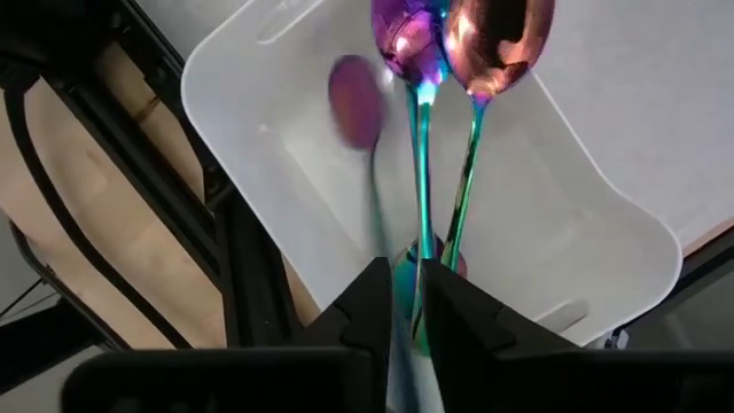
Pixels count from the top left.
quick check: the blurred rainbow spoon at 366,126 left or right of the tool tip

left

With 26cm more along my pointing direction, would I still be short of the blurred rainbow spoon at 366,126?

no

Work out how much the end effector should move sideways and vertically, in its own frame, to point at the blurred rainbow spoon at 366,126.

1.3cm to the left / 2.3cm up

